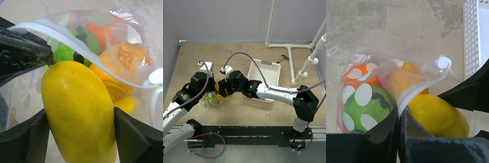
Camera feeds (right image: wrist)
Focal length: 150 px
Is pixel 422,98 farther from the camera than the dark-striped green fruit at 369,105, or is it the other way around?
the dark-striped green fruit at 369,105
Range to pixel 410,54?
about 0.370 meters
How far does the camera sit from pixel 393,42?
about 0.371 meters
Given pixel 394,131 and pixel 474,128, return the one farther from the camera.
pixel 474,128
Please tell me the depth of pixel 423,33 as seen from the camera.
about 0.385 meters
